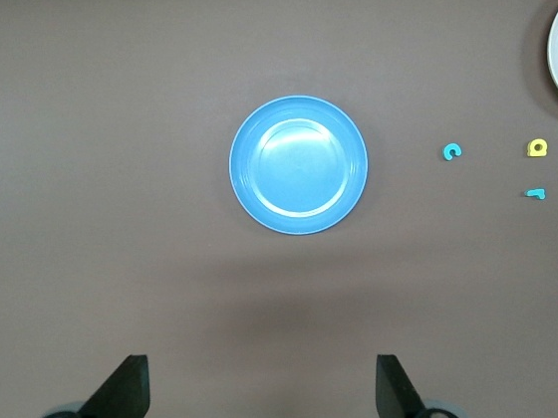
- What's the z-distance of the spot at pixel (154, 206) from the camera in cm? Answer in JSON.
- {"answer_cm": 59.2}
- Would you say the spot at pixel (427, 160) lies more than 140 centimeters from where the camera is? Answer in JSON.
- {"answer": false}
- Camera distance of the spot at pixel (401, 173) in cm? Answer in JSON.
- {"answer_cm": 56.8}
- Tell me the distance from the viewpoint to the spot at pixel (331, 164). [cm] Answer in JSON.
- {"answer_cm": 56.7}
